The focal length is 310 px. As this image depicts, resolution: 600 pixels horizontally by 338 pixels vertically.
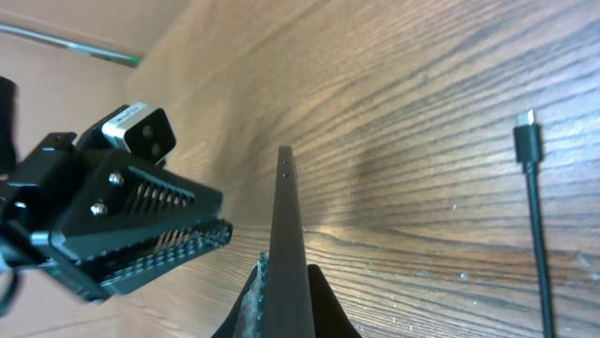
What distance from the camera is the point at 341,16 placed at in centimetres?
26.8

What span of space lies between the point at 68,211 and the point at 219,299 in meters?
0.280

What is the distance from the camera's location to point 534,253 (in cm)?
16.0

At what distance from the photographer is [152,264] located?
184 millimetres

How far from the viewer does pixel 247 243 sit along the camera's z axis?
35.3 cm

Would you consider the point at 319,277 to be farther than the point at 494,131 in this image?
No

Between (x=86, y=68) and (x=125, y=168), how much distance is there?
0.813 m

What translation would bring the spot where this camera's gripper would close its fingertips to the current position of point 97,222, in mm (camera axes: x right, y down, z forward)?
(-102, -7, 59)

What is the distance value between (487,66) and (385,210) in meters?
0.114

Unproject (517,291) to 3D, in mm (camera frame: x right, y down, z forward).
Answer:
(120, 68, 165)

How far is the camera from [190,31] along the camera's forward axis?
512mm

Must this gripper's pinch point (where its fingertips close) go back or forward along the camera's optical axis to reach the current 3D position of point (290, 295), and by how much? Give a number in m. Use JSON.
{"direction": "back", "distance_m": 0.029}

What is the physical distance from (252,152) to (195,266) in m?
0.211

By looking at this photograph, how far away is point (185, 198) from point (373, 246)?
0.141 m

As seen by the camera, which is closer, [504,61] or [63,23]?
[504,61]

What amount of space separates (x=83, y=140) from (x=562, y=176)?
289mm

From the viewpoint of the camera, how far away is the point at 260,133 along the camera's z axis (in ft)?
1.135

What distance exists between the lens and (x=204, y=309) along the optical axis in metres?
0.421

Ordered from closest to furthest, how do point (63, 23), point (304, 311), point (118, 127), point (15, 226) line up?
point (304, 311) < point (15, 226) < point (118, 127) < point (63, 23)

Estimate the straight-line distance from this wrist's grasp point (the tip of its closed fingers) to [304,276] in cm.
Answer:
2.4

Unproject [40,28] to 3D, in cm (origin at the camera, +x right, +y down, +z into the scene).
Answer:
(-57.8, -31.3, 67.9)

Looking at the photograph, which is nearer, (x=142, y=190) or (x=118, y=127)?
(x=142, y=190)

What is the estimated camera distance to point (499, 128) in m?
0.175

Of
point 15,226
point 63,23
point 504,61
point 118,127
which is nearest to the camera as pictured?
point 15,226

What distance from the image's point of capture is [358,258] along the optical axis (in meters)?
0.241

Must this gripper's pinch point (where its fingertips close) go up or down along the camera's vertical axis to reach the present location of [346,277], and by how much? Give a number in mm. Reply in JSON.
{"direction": "down", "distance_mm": 55}

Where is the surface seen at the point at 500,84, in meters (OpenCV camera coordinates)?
(0.118, -0.049, 0.176)
